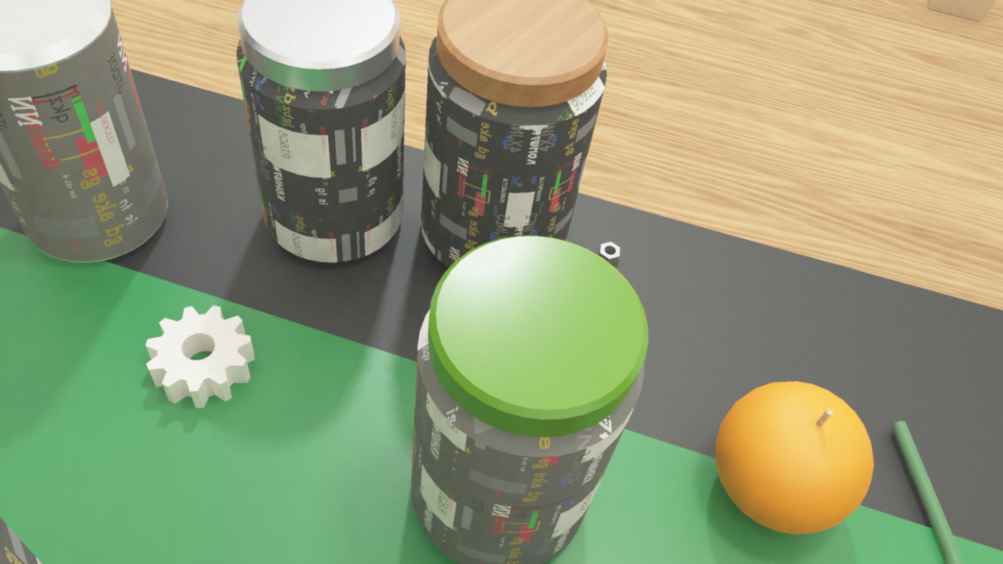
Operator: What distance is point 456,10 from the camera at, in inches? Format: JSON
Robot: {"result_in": 14.0}
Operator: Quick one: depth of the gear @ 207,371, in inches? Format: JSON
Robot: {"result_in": 14.8}
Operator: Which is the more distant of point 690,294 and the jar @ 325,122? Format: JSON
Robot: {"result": "point 690,294"}
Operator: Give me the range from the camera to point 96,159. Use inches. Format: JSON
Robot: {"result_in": 14.7}
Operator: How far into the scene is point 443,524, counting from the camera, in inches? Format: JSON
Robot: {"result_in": 12.9}
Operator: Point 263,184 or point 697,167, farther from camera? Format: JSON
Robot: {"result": "point 697,167"}
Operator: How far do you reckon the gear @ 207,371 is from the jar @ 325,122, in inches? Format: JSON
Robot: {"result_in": 4.6}
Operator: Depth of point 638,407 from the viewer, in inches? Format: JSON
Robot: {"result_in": 16.0}
